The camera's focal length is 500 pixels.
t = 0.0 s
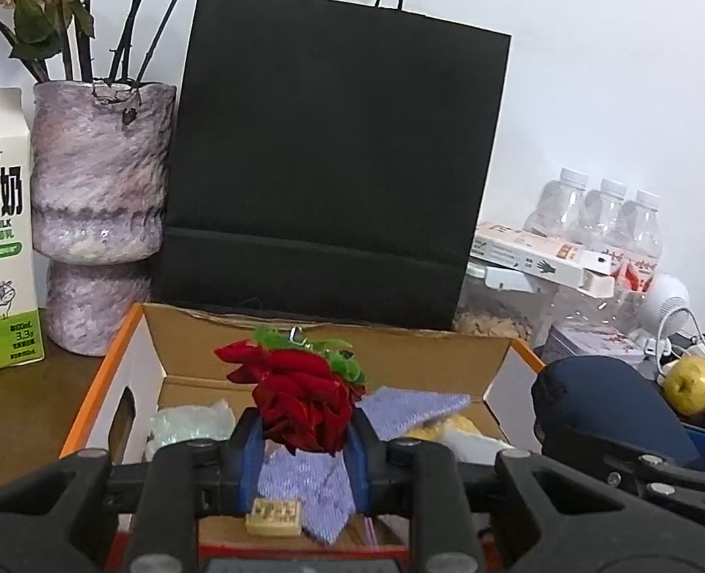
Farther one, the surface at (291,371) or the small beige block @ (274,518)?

The small beige block @ (274,518)

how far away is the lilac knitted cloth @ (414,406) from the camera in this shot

31.2 centimetres

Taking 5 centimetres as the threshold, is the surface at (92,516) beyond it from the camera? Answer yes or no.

Yes

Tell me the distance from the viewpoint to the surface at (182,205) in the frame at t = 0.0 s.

37.5 centimetres

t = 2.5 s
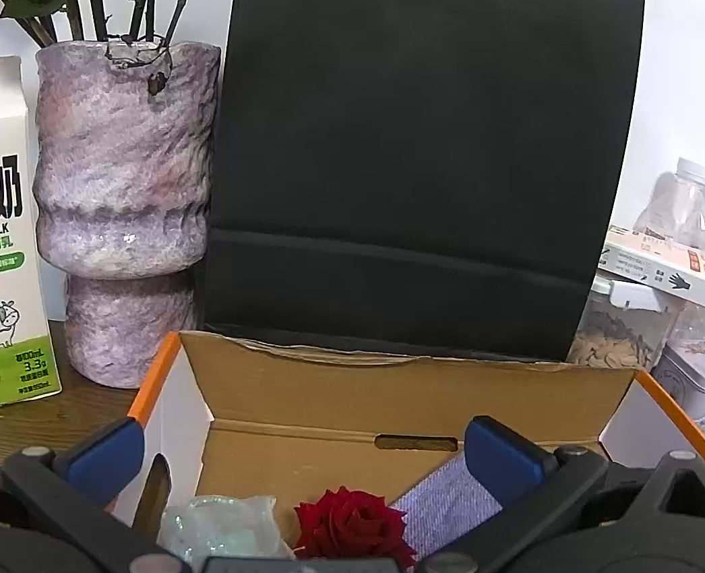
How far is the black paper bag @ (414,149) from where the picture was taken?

28.3 centimetres

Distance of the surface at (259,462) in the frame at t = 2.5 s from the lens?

28.9 centimetres

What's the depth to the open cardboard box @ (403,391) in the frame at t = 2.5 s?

31.0 centimetres

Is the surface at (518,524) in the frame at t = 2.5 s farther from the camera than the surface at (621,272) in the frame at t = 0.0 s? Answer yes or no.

No

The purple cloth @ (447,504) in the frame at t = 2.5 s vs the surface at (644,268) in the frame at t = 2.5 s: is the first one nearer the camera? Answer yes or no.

Yes

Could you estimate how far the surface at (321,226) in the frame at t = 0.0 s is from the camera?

39.7 centimetres

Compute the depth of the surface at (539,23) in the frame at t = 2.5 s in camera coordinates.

25.2 centimetres

